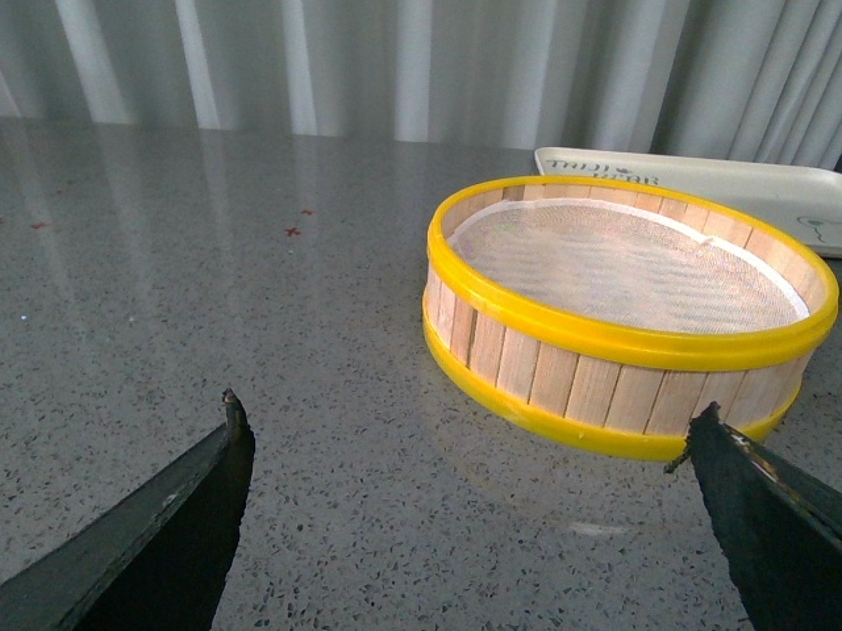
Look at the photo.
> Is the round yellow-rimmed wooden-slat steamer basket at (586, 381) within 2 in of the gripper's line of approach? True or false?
false
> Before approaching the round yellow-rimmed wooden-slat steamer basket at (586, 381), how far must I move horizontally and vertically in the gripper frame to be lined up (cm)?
right: 6.3 cm, down: 6.6 cm
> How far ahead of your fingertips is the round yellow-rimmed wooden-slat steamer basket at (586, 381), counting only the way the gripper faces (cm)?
10.7 cm
